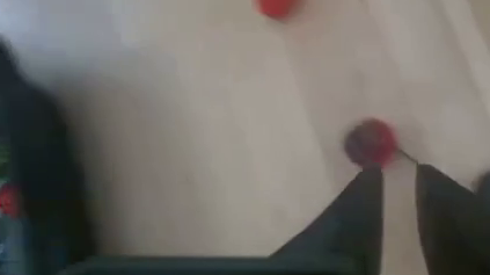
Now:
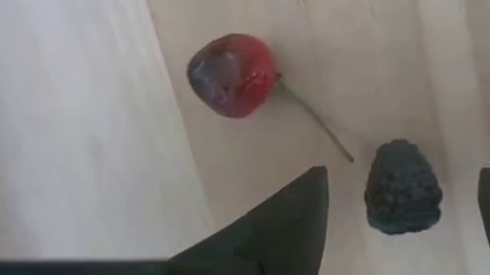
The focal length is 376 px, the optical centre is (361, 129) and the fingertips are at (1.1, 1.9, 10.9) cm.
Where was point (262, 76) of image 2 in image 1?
[386, 140]
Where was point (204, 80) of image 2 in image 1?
[354, 145]
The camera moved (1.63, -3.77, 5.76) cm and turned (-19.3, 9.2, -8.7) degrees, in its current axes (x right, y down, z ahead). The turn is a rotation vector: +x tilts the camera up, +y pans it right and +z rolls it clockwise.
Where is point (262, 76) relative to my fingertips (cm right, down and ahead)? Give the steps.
Same point in image 1: (386, 140)
Lens distortion: small
Corrected for the turn = (386, 140) rotated by (19.3, -9.2, 8.7) degrees = (333, 9)
Disparity in x = 333 - 262 = 71 px
Pixels from centre = 333 - 361 = -28 px
Depth = (focal length * move right - pixels from centre * move ahead) / disparity = (376 * 1.63 - (-28) * 5.76) / 71 = (612.88 - (-161.28)) / 71 = 774.16 / 71 = 10.9 cm
Right of the camera = (x - centre x) * depth / focal length = (262 - 361) * 10.9 / 376 = -2.9 cm
Down from the camera = (y - centre y) * depth / focal length = (76 - 129) * 10.9 / 376 = -1.5 cm
From the fingertips = (right, down, depth) - fingertips = (-2.9, -1.5, 10.9) - (1.1, 1.9, 10.9) = (-4.0, -3.4, 0.0) cm
Between the fingers? no
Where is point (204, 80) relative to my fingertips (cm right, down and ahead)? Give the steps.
Same point in image 1: (354, 145)
Lens distortion: small
Corrected for the turn = (354, 145) rotated by (19.3, -9.2, 8.7) degrees = (298, 8)
Disparity in x = 298 - 204 = 94 px
Pixels from centre = 298 - 361 = -63 px
Depth = (focal length * move right - pixels from centre * move ahead) / disparity = (376 * 1.63 - (-63) * 5.76) / 94 = (612.88 - (-362.88)) / 94 = 975.76 / 94 = 10.4 cm
Right of the camera = (x - centre x) * depth / focal length = (204 - 361) * 10.4 / 376 = -4.3 cm
Down from the camera = (y - centre y) * depth / focal length = (80 - 129) * 10.4 / 376 = -1.4 cm
From the fingertips = (right, down, depth) - fingertips = (-4.3, -1.4, 10.4) - (1.1, 1.9, 10.9) = (-5.4, -3.3, -0.5) cm
Between the fingers? no
